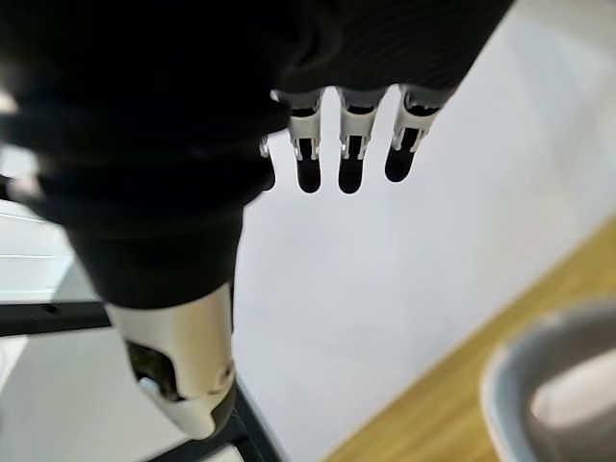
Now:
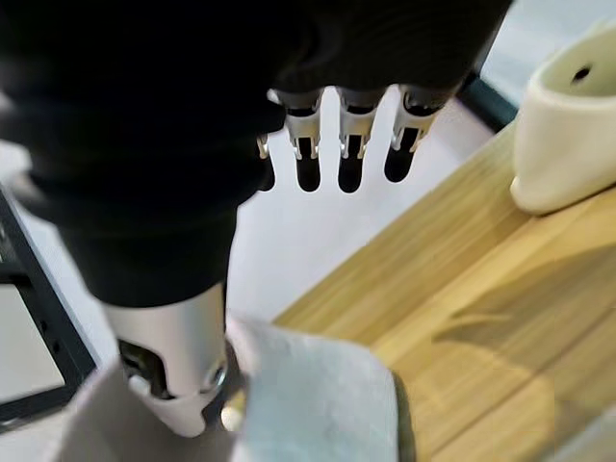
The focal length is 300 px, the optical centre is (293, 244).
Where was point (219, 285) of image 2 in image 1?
on the gripper
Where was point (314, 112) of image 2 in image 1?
on the gripper
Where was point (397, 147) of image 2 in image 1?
on the gripper
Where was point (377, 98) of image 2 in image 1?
on the gripper
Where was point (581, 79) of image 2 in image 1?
out of view
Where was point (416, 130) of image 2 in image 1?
on the gripper
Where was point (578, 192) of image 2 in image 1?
out of view
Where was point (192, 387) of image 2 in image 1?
on the gripper
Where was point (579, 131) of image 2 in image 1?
out of view
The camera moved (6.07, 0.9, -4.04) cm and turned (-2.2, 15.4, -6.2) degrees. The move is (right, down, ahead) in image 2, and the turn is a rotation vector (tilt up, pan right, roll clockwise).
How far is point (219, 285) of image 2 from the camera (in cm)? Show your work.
In image 1: it moves with the camera, so can't triangulate
Depth ≈ 6.6 cm
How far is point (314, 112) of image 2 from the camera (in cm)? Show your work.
In image 1: it moves with the camera, so can't triangulate
Depth ≈ 12.2 cm
